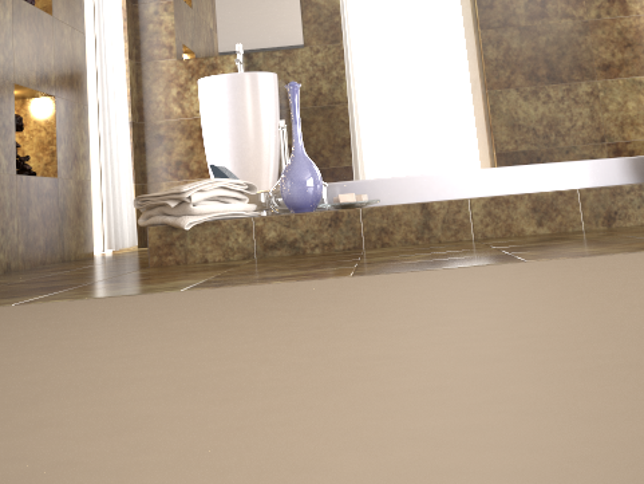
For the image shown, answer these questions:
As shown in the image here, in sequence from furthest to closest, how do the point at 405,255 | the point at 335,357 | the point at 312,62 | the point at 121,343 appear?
1. the point at 312,62
2. the point at 405,255
3. the point at 121,343
4. the point at 335,357

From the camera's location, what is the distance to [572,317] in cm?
129

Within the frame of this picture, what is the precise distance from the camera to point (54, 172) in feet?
16.9

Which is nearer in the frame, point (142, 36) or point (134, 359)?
point (134, 359)

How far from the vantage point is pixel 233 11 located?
688 cm

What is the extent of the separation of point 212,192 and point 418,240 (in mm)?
652

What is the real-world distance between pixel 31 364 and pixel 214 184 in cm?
242

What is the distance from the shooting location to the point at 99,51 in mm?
5861

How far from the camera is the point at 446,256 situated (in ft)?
9.08

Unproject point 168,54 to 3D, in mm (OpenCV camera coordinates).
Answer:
(-924, -1091, 6913)

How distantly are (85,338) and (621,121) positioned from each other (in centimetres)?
568

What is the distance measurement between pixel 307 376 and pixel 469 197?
2812 millimetres

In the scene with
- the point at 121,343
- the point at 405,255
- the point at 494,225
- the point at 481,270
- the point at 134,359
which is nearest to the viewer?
the point at 134,359

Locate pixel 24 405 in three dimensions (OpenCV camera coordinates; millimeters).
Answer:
(-239, 125, 997)

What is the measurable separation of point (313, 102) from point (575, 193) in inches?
134

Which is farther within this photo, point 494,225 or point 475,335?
point 494,225

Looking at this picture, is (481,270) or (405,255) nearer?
(481,270)

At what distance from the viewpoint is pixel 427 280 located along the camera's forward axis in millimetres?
2044

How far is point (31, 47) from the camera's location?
4806mm

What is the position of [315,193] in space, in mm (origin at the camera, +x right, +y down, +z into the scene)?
(-21, -149, 3718)

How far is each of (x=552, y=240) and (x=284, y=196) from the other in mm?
949

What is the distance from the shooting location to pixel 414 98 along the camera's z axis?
6.80 metres

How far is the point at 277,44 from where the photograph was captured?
687 centimetres
